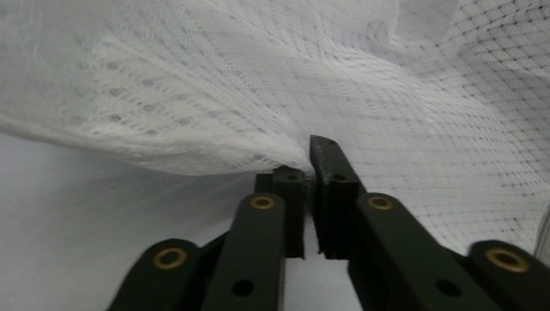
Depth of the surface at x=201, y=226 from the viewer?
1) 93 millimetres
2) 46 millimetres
1
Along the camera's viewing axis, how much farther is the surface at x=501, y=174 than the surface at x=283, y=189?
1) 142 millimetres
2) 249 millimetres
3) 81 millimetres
3
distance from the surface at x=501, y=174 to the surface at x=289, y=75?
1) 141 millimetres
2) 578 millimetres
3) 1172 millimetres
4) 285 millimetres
1
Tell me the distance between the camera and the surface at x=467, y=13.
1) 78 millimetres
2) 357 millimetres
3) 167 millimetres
3
